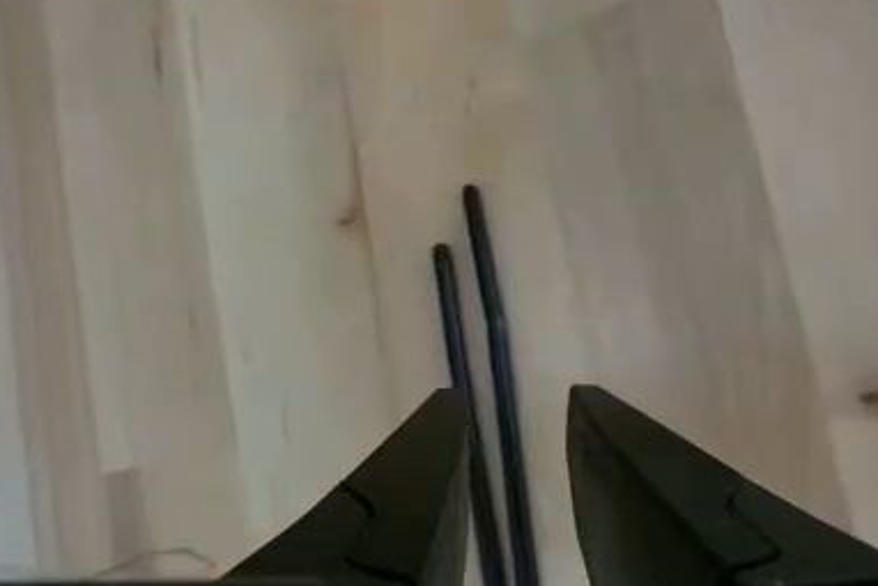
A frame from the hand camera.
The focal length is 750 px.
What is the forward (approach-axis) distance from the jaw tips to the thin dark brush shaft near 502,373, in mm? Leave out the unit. 57
